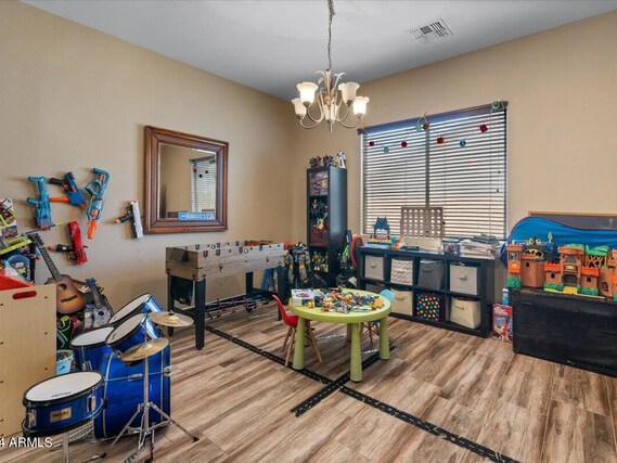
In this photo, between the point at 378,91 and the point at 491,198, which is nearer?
the point at 491,198

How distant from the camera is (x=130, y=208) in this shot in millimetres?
3663

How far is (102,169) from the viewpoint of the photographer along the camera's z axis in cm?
345

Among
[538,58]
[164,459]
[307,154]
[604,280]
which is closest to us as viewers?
[164,459]

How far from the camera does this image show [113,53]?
3.50 metres

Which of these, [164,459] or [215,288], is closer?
[164,459]

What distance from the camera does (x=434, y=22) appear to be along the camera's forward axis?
122 inches

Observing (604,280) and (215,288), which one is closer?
(604,280)

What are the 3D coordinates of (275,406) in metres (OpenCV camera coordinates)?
(-0.22, 1.19, 2.20)

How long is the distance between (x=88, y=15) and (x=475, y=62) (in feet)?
13.2

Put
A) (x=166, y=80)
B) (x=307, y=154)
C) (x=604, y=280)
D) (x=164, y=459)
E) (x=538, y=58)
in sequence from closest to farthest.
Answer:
1. (x=164, y=459)
2. (x=604, y=280)
3. (x=538, y=58)
4. (x=166, y=80)
5. (x=307, y=154)

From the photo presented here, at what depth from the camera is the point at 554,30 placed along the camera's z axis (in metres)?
3.14

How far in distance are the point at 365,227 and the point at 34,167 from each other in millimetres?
3759

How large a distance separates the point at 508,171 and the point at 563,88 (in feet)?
2.99

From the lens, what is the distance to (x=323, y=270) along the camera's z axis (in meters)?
4.60

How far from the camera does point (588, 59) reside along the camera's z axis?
9.76ft

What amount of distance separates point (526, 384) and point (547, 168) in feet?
7.04

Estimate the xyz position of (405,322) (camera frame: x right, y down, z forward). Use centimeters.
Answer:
(117, 110, 384)

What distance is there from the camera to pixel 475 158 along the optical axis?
12.1 ft

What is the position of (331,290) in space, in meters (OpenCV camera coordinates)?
(0.24, 0.59, 3.26)

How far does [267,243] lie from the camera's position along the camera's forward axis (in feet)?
14.7

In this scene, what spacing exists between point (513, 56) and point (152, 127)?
407 centimetres

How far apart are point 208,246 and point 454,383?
2.90 meters
